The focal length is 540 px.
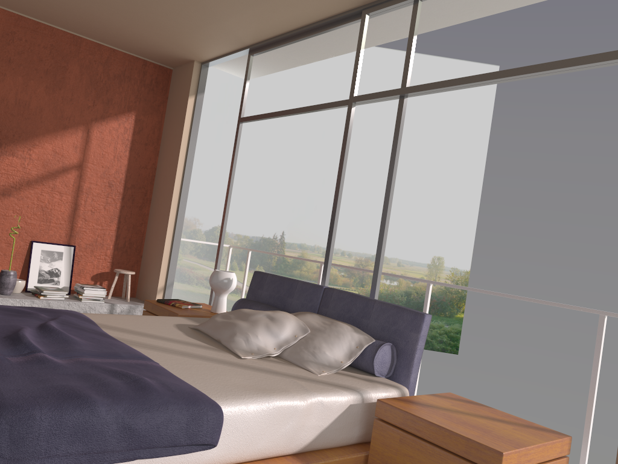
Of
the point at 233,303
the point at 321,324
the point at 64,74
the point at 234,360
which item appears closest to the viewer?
the point at 234,360

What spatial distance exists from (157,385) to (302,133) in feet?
71.6

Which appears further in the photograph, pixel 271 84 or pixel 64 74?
pixel 271 84

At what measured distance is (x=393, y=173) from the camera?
382 cm

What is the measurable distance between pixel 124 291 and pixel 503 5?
4.95m

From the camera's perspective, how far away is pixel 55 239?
19.6ft

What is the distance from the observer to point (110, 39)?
597 centimetres

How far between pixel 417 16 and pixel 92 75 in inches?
155

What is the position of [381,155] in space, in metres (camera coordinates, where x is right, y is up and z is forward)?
(3.13, 3.32, 23.26)

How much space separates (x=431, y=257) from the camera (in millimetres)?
23129

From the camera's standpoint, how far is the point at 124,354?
2420 millimetres

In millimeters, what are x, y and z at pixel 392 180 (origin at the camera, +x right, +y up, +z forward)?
(597, 369, 3823)

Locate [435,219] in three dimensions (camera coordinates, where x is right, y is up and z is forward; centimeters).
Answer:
(548, 56, 2318)

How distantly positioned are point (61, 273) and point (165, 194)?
4.74ft

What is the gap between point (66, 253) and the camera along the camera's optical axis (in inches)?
237

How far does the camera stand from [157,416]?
182cm

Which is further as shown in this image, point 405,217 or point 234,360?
point 405,217

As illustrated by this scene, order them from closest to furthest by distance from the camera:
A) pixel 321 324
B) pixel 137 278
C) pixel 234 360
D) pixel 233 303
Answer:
pixel 234 360
pixel 321 324
pixel 137 278
pixel 233 303

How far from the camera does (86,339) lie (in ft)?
8.46

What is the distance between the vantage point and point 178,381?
2157mm

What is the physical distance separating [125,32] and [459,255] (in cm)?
1965

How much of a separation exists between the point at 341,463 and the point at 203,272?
21.2 metres

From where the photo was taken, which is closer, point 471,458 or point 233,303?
point 471,458
